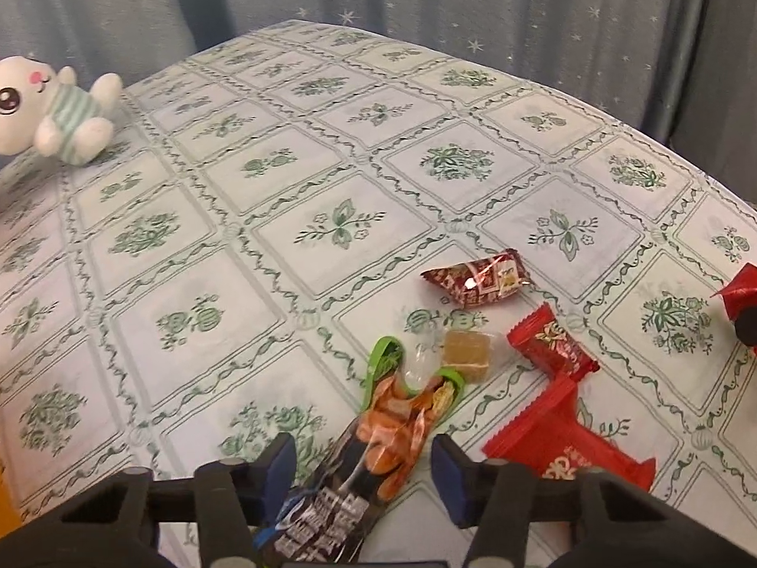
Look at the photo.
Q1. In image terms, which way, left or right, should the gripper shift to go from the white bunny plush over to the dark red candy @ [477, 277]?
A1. right

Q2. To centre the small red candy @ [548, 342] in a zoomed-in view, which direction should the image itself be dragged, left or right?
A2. left

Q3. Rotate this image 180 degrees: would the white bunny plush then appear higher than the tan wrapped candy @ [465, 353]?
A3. no

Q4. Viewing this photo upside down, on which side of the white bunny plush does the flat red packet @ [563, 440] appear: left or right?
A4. left

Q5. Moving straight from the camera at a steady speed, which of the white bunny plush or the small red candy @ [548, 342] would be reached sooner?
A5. the small red candy

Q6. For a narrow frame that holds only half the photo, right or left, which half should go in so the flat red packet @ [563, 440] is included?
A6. right

